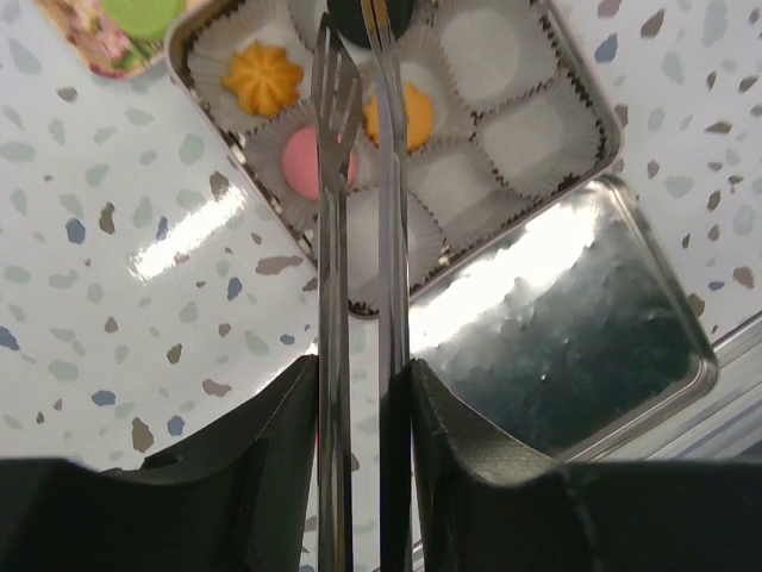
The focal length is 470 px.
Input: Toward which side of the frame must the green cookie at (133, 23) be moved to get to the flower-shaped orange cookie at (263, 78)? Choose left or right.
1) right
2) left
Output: 1
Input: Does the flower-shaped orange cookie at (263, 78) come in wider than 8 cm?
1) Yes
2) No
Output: 2
